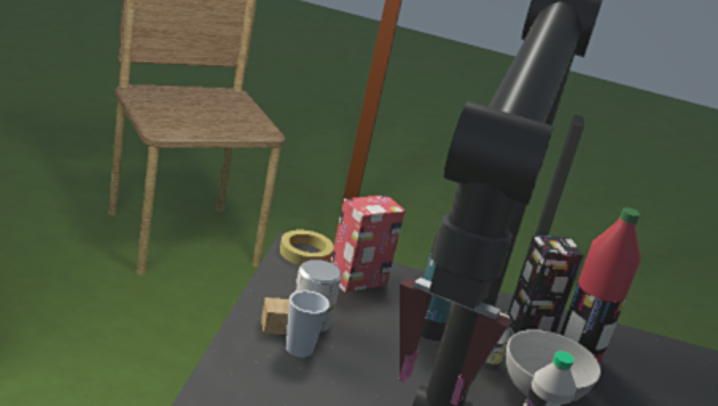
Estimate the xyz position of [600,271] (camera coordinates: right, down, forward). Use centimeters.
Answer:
(41.8, 11.8, 162.1)

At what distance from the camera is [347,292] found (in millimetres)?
1794

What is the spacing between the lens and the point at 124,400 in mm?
2410

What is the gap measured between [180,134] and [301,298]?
53.00 inches

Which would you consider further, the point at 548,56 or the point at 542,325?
the point at 542,325

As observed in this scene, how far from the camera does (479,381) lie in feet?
5.301

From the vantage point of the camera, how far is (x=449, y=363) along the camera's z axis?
1.292 m

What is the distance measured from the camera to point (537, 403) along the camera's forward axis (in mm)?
1448

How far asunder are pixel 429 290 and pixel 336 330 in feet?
2.618

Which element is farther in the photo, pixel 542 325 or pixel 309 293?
pixel 542 325

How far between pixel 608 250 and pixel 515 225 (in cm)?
44.9

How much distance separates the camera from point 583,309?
5.446ft

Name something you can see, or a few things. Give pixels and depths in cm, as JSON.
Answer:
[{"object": "bowl", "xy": [542, 352], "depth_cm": 167.3}, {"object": "cube", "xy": [276, 316], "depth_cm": 160.7}, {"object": "box", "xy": [366, 241], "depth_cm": 175.7}, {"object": "bottle", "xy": [604, 285], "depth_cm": 162.6}]

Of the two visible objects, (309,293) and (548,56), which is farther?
(309,293)

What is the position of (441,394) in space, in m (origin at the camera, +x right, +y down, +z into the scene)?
(0.115, 0.266, 1.307)

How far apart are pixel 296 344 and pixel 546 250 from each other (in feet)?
1.564

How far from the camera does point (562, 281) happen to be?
5.620 ft

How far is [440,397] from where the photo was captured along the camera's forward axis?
1.310m
